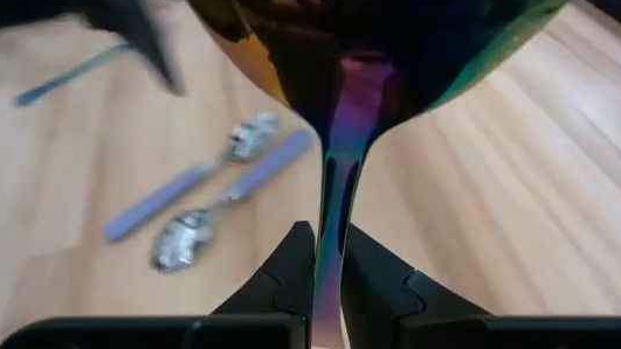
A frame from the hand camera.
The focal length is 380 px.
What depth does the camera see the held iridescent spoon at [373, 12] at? 59 mm
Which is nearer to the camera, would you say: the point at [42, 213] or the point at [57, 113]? The point at [42, 213]
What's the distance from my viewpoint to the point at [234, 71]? 407 mm
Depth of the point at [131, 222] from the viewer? 290 mm
